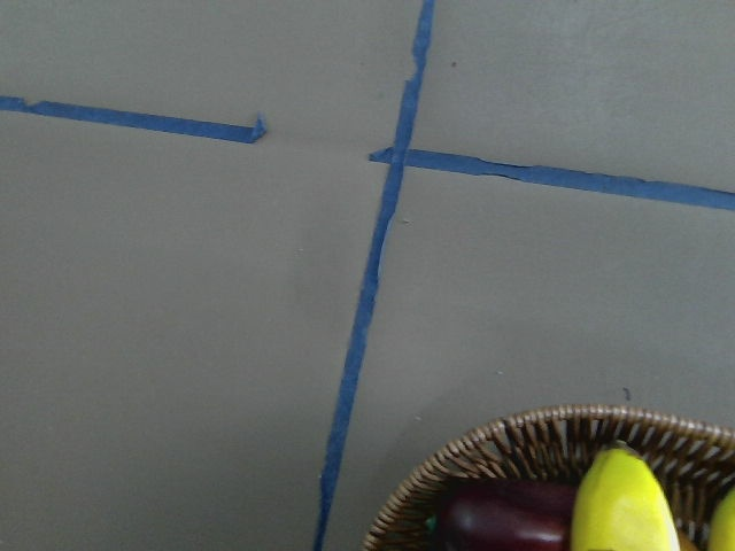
What is the depth value of the surface at (393, 467)? [millimetres]
Roughly 296 mm.
What distance separates the surface at (656, 207) from the surface at (177, 532)? [millimetres]
Roughly 331 mm.
Could you check if the surface at (177, 532) is closer to the camera than 170 mm?
No.
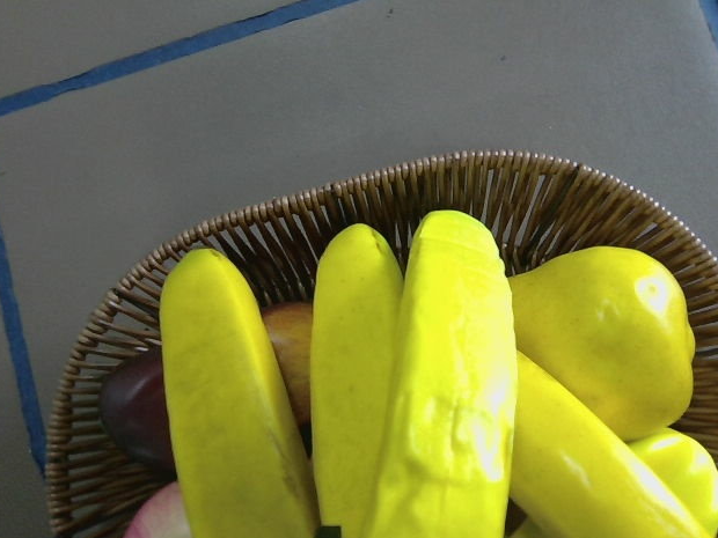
What is the depth value of the surface at (90, 234)? [millimetres]
Roughly 293 mm.
What distance separates the surface at (584, 130) from the surface at (341, 9)? [millimetres]
Roughly 145 mm.
Could you check if the surface at (524, 300) is closer to the camera than 300 mm?
Yes.
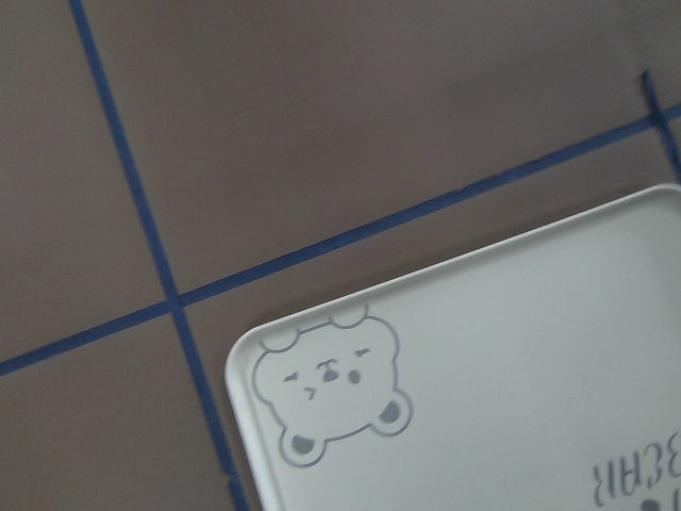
What is the depth value of the surface at (118, 369)? [millimetres]
Roughly 377 mm.
What distance separates the surface at (374, 204) from the surface at (118, 369)? [millimetres]
Roughly 233 mm.
Could you check if the surface at (265, 252) is closer to the camera than 720 mm?
Yes.
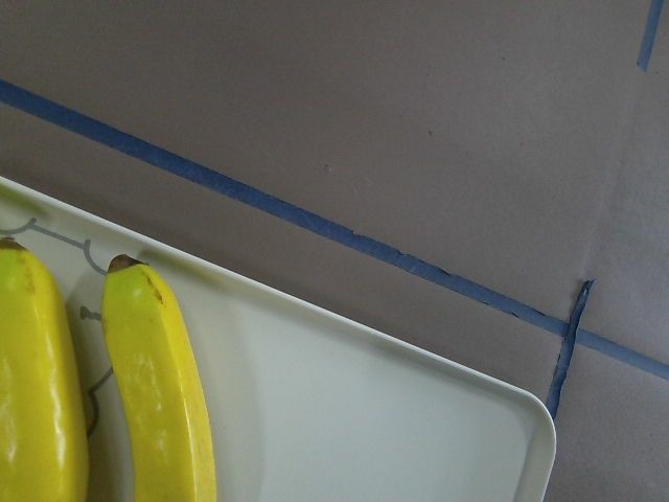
What is the depth value of the surface at (203, 114)? [millimetres]
Roughly 261 mm.
What distance separates the surface at (583, 215) from the surface at (203, 114)? [millimetres]
Roughly 258 mm.
Could you check if the surface at (512, 221) is closer to the camera than 500 mm?
Yes.
